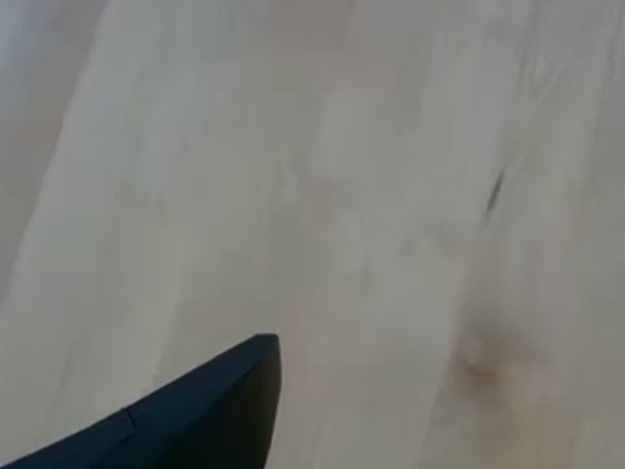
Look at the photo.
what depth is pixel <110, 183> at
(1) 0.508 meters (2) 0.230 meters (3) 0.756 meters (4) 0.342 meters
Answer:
4
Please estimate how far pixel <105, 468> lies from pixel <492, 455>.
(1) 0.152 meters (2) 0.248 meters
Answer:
2
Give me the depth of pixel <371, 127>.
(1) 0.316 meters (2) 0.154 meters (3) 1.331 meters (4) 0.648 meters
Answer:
1
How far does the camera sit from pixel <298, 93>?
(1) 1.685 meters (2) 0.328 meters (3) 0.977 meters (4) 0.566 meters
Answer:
2
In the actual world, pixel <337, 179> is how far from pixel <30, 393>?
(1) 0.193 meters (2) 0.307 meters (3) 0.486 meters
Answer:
1
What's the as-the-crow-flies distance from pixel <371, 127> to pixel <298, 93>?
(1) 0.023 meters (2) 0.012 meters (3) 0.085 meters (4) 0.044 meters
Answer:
4
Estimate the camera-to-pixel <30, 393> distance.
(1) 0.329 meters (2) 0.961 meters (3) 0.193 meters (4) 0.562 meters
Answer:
1
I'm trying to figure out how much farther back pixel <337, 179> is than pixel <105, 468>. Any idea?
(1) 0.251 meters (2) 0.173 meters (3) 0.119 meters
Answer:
1
